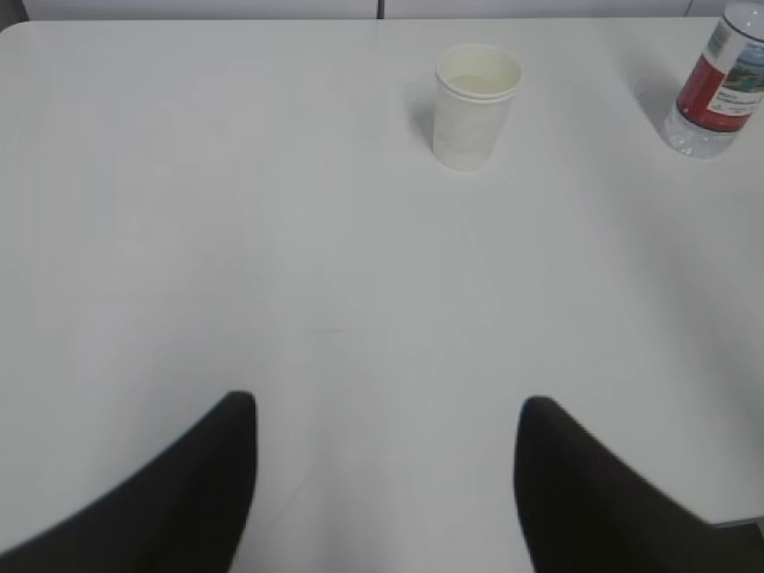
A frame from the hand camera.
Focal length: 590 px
Lining my fingers up with the paper cup seen at (479, 76) takes a sideways move of 8 centimetres to the right.
Along the gripper's pointing direction, the paper cup seen at (479, 76) lies ahead of the fingertips by 43 centimetres.
